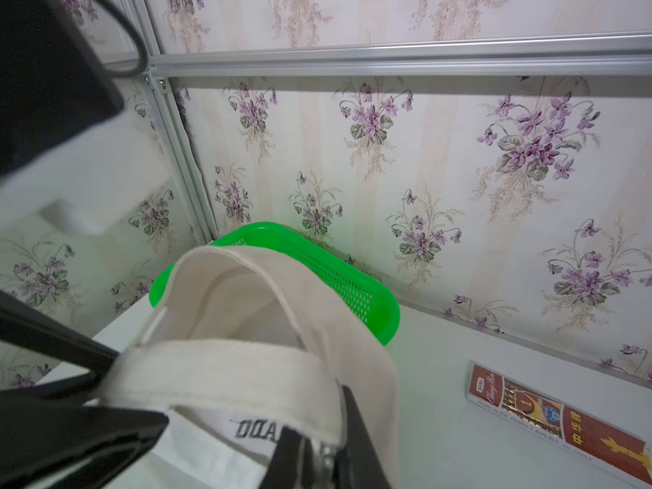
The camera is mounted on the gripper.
Question: Depth of pixel [561, 260] from the viewer?
Answer: 16.2 in

Question: how far away is pixel [111, 21] from the camera in this shot
Answer: 18.6 in

Question: does pixel [403, 217] sit further than 10 in away from the lens
True or false?
Answer: true

